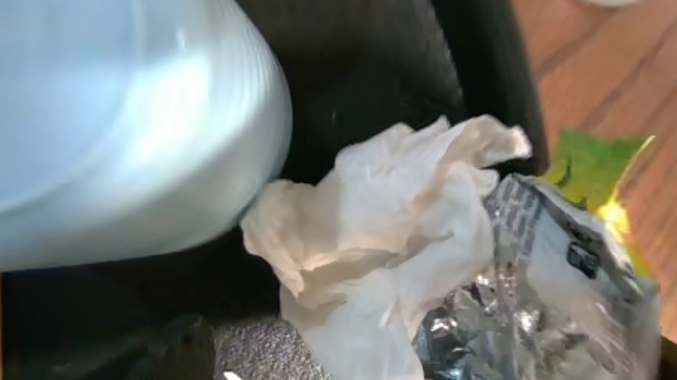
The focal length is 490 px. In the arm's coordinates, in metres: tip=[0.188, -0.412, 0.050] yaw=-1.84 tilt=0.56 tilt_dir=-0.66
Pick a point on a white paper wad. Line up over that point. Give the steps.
White paper wad: pixel (368, 255)
Spot straight below the gripper: (379, 314)
Error right in the image ≈ -0.002 m
Error up in the image ≈ 0.014 m
Image right, in the arm's axes = (cos(yaw), sin(yaw)) = (cos(-1.84), sin(-1.84)) = (-0.266, -0.964)
Image up, in the arm's axes = (-sin(yaw), cos(yaw)) = (0.964, -0.266)
Move = error right · image right + error up · image up = -0.002 · (-0.266, -0.964) + 0.014 · (0.964, -0.266) = (0.014, -0.002) m
Goal = tip + move = (0.188, -0.412) + (0.014, -0.002) = (0.202, -0.414) m
Distance to move = √(0.014² + (-0.002)²) = 0.014 m
Lined up already (within 0.02 m)? 0.014 < 0.02, so yes
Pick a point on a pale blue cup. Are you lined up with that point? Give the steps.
Pale blue cup: pixel (72, 91)
Spot straight below the gripper: (379, 314)
Error right in the image ≈ -0.048 m
Error up in the image ≈ 0.041 m
Image right, in the arm's axes = (cos(yaw), sin(yaw)) = (cos(-1.84), sin(-1.84)) = (-0.266, -0.964)
Image up, in the arm's axes = (-sin(yaw), cos(yaw)) = (0.964, -0.266)
Move = error right · image right + error up · image up = -0.048 · (-0.266, -0.964) + 0.041 · (0.964, -0.266) = (0.052, 0.035) m
Goal = tip + move = (0.188, -0.412) + (0.052, 0.035) = (0.240, -0.377) m
Distance to move = √(0.052² + 0.035²) = 0.063 m
Lined up (within 0.02 m)? 0.063 ≥ 0.02, so no
